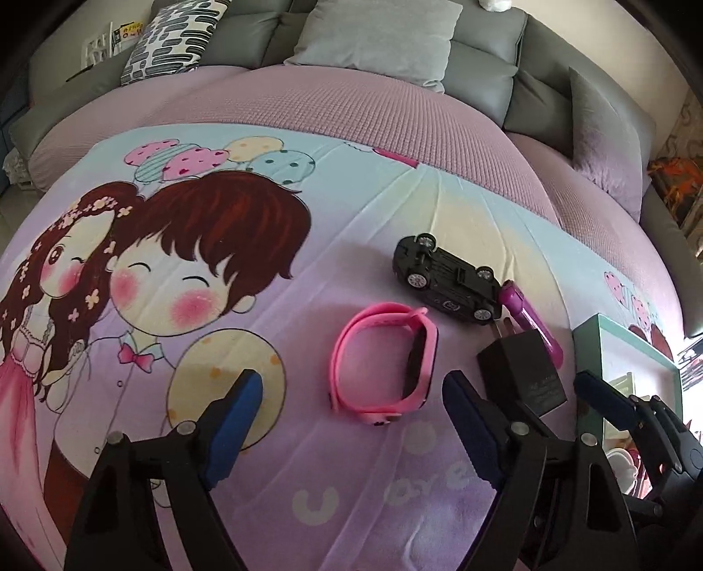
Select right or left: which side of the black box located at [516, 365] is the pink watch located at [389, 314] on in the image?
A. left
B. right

A

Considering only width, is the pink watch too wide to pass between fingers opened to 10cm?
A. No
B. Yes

A

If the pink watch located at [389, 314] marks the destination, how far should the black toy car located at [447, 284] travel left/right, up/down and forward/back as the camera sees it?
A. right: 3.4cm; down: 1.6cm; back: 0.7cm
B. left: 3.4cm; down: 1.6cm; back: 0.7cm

B

